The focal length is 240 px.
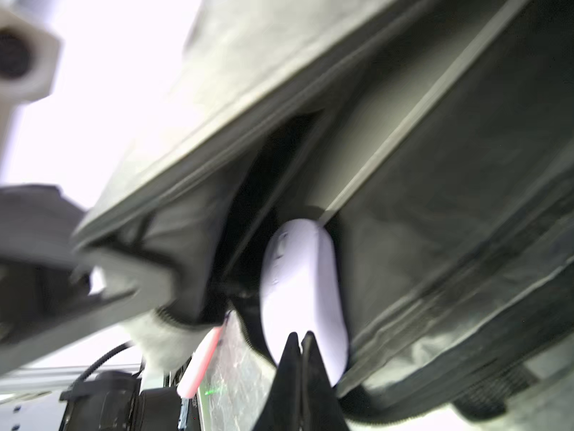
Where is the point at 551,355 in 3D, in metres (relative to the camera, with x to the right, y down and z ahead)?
(0.109, 0.054, 0.096)

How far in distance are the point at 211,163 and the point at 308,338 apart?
0.070 meters

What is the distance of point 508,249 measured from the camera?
105 millimetres

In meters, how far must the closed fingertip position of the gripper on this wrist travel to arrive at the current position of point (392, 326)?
0.083

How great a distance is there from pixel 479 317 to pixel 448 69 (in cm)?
12.1

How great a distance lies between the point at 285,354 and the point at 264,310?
10.9 cm

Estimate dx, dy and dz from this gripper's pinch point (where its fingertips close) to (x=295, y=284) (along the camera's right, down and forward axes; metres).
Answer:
(0.002, -0.004, 0.074)

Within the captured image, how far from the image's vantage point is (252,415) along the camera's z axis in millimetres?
252

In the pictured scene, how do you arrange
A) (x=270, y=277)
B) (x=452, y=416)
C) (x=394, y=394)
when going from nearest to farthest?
1. (x=452, y=416)
2. (x=394, y=394)
3. (x=270, y=277)

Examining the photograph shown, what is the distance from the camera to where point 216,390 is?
32.7cm

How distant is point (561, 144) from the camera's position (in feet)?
0.293

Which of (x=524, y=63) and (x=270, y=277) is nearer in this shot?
(x=524, y=63)

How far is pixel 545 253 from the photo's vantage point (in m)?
0.097

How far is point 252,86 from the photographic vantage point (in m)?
0.075

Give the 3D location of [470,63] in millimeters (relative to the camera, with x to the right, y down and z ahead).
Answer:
(96, -74, 121)

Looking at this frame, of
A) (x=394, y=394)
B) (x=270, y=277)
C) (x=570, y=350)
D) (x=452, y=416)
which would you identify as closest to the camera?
(x=570, y=350)

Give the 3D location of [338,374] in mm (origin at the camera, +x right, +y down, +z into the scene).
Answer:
(34, 99, 161)

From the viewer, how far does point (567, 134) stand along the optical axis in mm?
89

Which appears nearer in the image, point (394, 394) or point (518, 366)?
point (518, 366)

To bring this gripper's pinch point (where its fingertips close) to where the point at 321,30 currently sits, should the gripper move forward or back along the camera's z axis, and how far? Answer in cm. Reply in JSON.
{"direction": "back", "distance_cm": 2.7}

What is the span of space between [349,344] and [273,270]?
0.241ft

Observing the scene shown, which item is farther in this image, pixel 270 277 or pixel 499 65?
pixel 270 277

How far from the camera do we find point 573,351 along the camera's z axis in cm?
9.2

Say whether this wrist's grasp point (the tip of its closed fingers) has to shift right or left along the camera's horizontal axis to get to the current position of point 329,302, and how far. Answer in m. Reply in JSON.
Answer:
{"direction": "right", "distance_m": 0.025}

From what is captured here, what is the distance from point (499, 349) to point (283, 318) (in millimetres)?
118

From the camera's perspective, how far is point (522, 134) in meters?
0.100

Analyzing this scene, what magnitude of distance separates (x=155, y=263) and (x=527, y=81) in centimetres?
18.0
